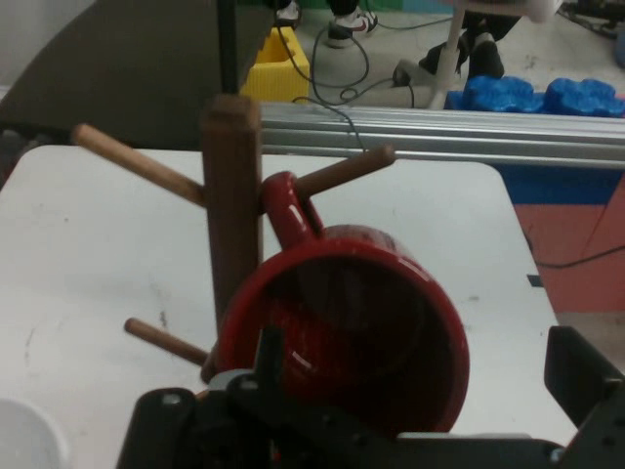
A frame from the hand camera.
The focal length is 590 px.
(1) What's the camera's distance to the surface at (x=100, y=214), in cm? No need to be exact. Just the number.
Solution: 67
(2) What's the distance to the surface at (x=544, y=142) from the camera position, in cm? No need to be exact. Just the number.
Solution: 93
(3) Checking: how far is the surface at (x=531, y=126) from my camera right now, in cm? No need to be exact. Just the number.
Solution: 93
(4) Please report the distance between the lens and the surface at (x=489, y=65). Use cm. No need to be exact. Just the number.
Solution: 171
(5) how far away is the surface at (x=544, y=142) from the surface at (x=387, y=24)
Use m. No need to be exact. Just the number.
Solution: 1.75
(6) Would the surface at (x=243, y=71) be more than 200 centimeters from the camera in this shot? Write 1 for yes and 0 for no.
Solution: 0
